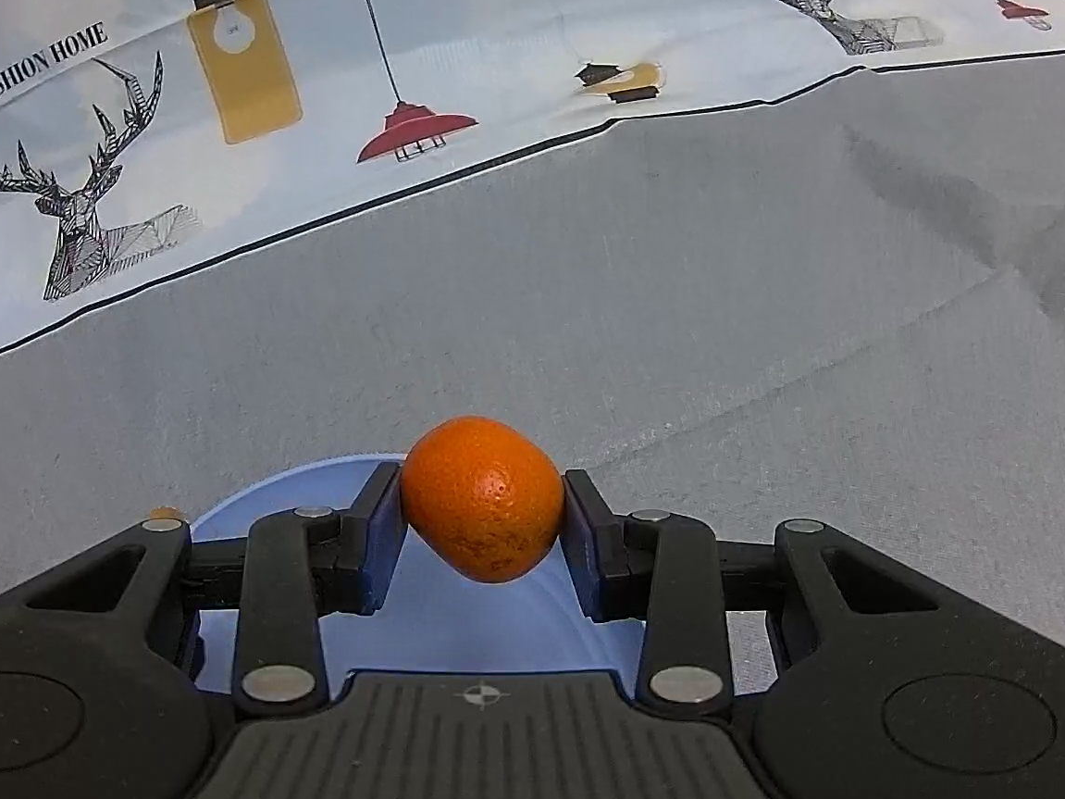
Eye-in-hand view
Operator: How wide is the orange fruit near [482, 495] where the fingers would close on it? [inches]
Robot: Approx. 1.3 in
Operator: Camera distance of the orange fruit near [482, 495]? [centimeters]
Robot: Approx. 12.1 cm
